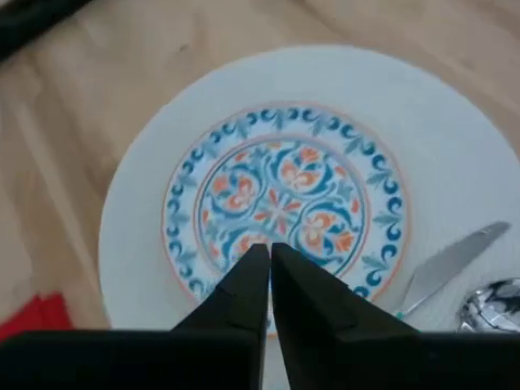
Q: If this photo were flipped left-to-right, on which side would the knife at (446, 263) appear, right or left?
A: left
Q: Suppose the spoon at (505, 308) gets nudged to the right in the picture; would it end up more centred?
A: no
